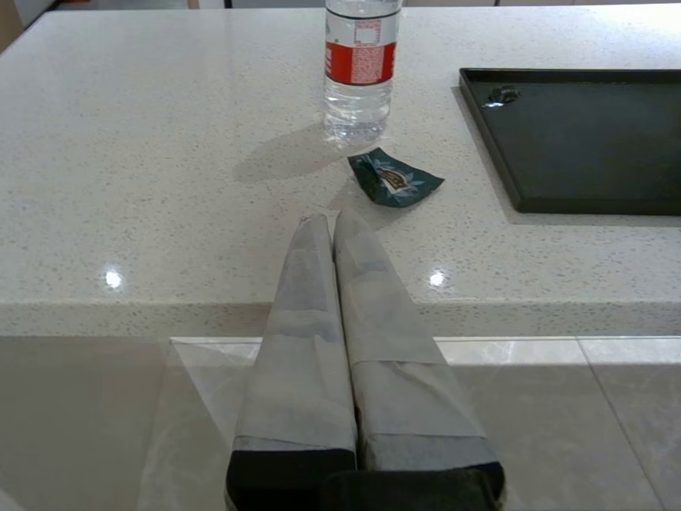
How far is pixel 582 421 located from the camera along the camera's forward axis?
1.225 metres

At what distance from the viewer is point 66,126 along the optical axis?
1.566 ft

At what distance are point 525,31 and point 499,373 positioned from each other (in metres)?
0.854

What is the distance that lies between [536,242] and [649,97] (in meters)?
0.297

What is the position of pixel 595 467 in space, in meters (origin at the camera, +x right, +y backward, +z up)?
(0.547, -1.148, -0.462)

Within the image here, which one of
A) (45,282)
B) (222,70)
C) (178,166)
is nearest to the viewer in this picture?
(45,282)

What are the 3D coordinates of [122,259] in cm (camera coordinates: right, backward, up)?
(-16.1, -35.1, -0.3)

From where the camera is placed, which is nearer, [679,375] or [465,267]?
[465,267]

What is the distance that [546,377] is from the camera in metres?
1.311

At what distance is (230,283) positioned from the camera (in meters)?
0.343

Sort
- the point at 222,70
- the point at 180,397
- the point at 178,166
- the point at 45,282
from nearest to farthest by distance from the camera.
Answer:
the point at 45,282, the point at 178,166, the point at 222,70, the point at 180,397

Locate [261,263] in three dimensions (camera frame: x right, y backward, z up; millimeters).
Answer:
(-59, -359, -6)

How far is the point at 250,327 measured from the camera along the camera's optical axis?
1.109ft

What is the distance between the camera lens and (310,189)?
0.428 m

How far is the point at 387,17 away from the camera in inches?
16.24

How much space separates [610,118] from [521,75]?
0.348 ft

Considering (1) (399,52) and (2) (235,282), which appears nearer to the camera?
(2) (235,282)

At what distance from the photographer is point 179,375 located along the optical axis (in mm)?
1224

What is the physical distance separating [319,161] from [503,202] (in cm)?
16.1

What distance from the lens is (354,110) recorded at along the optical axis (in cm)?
46.3

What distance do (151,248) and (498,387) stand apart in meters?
1.113

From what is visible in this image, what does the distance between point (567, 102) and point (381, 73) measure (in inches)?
9.12
